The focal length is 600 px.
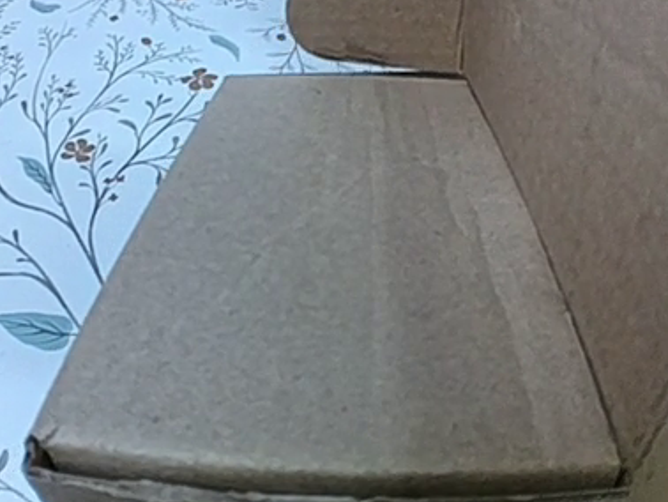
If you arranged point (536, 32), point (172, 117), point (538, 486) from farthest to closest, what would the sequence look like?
point (172, 117)
point (536, 32)
point (538, 486)

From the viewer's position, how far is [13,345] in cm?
18.6

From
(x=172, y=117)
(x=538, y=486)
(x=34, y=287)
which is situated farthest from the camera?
(x=172, y=117)

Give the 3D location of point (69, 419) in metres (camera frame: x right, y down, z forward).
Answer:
(-0.025, 0.017, 0.053)

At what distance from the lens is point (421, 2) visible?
0.407 ft

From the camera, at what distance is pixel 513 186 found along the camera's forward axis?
9.1cm

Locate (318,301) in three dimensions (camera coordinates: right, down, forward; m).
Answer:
(-0.002, 0.006, 0.069)

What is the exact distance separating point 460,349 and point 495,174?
1.60 inches

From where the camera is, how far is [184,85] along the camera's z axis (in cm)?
29.1

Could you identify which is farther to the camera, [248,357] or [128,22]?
[128,22]

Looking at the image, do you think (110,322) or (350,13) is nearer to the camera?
(110,322)

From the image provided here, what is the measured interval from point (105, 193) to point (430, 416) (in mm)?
212

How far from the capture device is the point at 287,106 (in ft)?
0.390

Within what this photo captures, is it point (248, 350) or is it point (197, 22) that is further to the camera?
point (197, 22)

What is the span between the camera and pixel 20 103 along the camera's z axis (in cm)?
26.6

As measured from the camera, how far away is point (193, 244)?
78mm

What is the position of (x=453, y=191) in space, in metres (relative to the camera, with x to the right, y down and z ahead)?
(0.018, -0.009, 0.090)

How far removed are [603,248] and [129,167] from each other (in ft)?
0.737

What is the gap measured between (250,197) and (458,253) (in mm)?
32

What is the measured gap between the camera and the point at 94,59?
0.297 metres

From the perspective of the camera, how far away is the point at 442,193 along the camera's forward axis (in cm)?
9.0

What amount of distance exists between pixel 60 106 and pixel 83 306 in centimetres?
12.1

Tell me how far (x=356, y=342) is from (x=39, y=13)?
0.356 m
